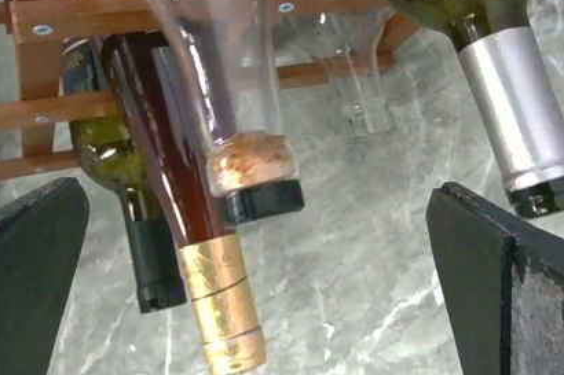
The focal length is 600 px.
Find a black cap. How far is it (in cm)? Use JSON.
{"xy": [274, 198], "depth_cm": 18.6}
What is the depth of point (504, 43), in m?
0.221
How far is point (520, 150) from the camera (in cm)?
21.4
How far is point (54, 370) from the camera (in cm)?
49.0
